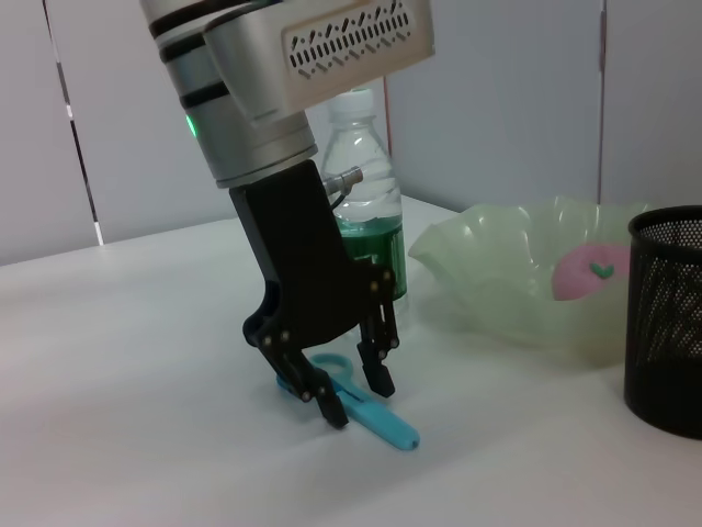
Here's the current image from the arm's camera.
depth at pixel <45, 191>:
0.766 meters.
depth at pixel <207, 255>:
0.725 meters.
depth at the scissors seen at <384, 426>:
0.375 meters.
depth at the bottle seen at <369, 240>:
0.462 meters.
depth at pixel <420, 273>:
0.616 meters.
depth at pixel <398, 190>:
0.477 meters.
